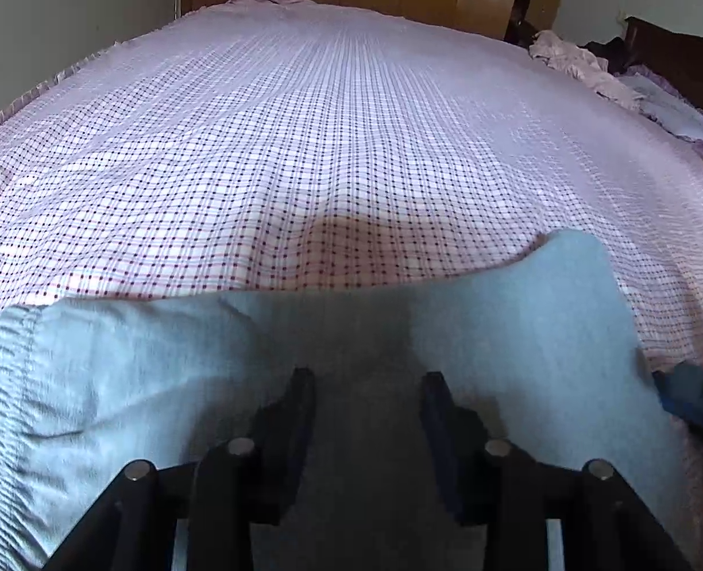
Point (142, 363) has a depth from the camera of 13.0 centimetres.
For point (625, 370) versus point (175, 354), the deeper object is point (625, 370).
From the lens, point (656, 361) is about 15.5 centimetres away.
Point (104, 246) is at a depth of 16.7 centimetres.
